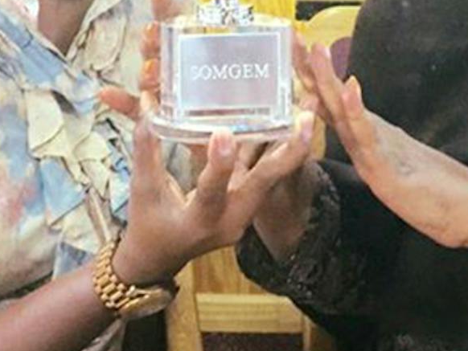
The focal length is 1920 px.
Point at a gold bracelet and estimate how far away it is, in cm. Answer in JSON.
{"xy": [127, 291], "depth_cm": 136.2}
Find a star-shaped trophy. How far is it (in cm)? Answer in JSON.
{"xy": [226, 29], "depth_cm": 127.0}
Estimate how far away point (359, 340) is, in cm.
152.4
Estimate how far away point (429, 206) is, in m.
1.382
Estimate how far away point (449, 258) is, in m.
1.443
